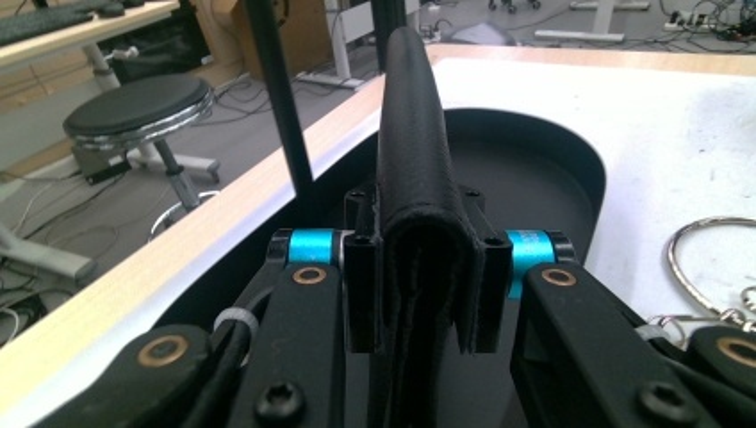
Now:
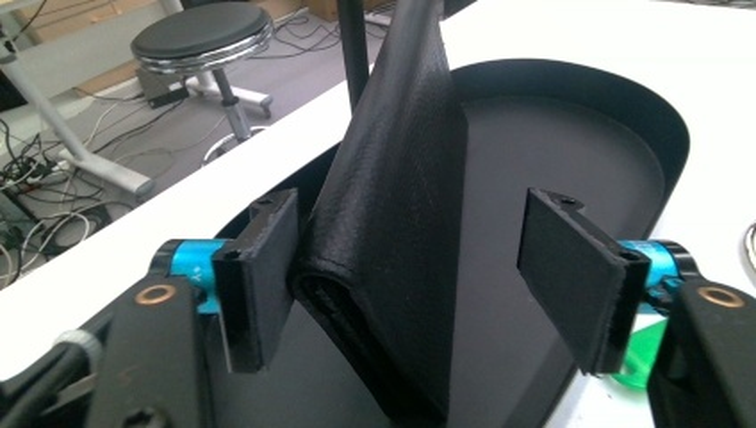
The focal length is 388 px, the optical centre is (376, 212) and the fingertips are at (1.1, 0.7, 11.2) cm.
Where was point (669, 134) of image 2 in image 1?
[589, 168]
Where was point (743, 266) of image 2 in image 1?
[669, 281]
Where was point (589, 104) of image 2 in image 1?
[518, 146]
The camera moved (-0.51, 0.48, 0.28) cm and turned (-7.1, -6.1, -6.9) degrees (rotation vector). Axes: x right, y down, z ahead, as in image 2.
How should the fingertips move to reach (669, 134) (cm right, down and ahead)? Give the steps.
In image 1: (589, 168)
Lens distortion: small, but there's too little parallax to triangulate reliably
Depth by eye ≈ 21.5 cm
Right of the camera ≈ 16.5 cm
Down from the camera ≈ -4.4 cm
Offset = (right, down, depth) - fingertips = (16.5, -4.4, 21.5) - (1.1, 0.7, 11.2) = (15.4, -5.1, 10.3) cm
Between the fingers? no
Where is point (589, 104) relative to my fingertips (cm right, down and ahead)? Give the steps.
In image 1: (518, 146)
Lens distortion: small
With the camera's turn undone = (518, 146) rotated by (7.1, 6.1, 6.9) degrees = (582, 113)
Shift in y = 113 - 104 = 9 px, too small to triangulate
Depth by eye ≈ 26.1 cm
Right of the camera ≈ 14.5 cm
Down from the camera ≈ -7.4 cm
Offset = (right, down, depth) - fingertips = (14.5, -7.4, 26.1) - (1.1, 0.7, 11.2) = (13.4, -8.1, 14.9) cm
Between the fingers? no
